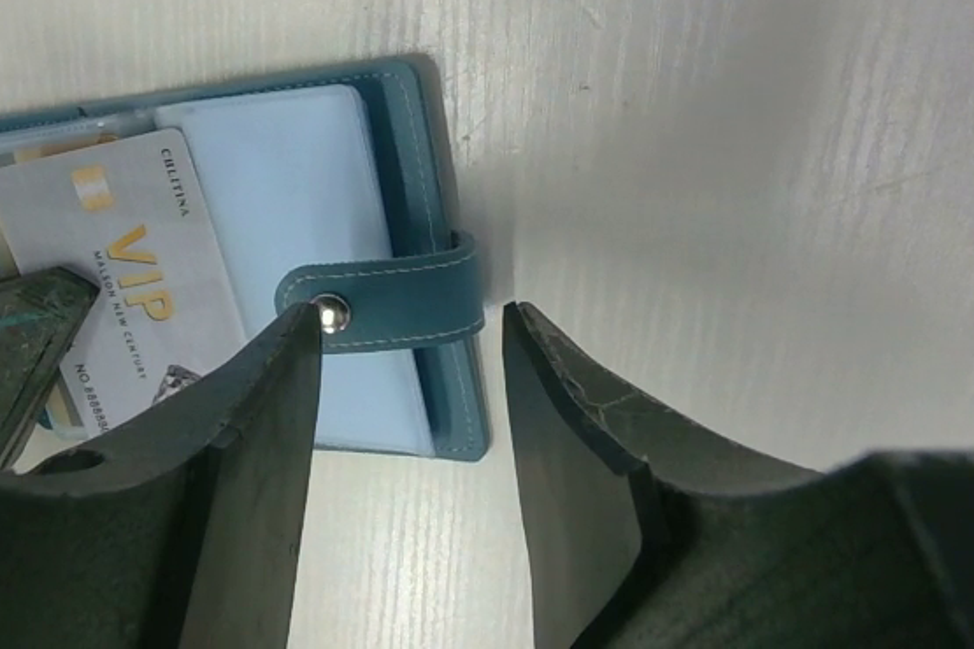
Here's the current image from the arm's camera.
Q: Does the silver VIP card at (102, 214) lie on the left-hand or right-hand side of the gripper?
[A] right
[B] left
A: [B] left
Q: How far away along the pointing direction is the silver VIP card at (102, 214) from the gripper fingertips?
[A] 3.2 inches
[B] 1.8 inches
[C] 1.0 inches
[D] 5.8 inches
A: [B] 1.8 inches
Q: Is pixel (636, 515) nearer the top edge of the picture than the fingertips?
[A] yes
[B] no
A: [B] no
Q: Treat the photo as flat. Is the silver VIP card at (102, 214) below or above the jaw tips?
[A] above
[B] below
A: [A] above
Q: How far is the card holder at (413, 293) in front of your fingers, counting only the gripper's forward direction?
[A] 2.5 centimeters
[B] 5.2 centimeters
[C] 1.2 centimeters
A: [C] 1.2 centimeters
